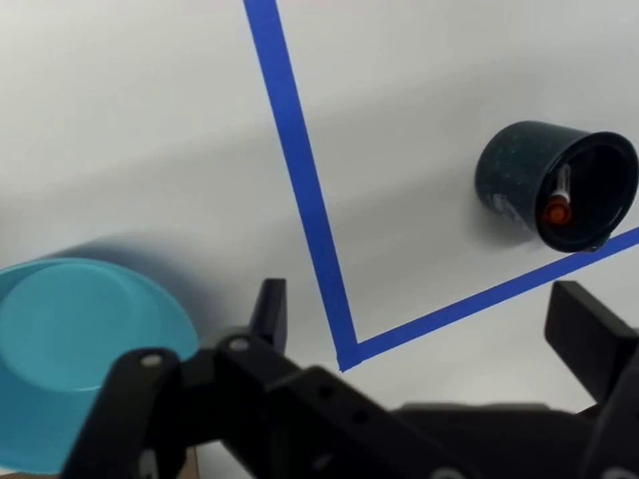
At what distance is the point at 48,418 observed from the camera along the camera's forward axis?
38.4 centimetres

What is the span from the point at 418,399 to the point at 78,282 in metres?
0.369

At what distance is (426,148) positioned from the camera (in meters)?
0.436

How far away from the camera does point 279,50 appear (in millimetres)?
368

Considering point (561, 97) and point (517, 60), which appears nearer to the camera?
point (517, 60)

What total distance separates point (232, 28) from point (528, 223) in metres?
0.281

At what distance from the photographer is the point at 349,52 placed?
38.4cm

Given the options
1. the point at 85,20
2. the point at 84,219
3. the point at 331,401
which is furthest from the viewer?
the point at 84,219

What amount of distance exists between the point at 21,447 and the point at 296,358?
0.232 metres

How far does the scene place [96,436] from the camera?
3.39 inches

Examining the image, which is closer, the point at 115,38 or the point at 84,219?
the point at 115,38

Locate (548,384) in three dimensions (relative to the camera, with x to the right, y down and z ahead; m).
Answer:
(0.281, 0.178, 0.599)

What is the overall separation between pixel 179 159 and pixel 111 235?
0.079m

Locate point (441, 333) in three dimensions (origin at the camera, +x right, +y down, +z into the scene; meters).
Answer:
(0.130, 0.100, 0.519)

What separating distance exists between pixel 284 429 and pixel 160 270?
1.089 ft

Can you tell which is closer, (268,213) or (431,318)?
(268,213)

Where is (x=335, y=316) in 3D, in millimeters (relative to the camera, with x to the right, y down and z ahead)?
(16, 75, 474)

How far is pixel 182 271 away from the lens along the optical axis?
1.338 feet

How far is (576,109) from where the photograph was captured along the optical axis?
470 millimetres

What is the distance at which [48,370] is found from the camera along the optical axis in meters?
0.397

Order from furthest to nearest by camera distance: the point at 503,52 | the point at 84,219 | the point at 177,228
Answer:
the point at 503,52, the point at 177,228, the point at 84,219

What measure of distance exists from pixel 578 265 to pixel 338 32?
0.370m

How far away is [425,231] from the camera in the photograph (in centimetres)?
46.9
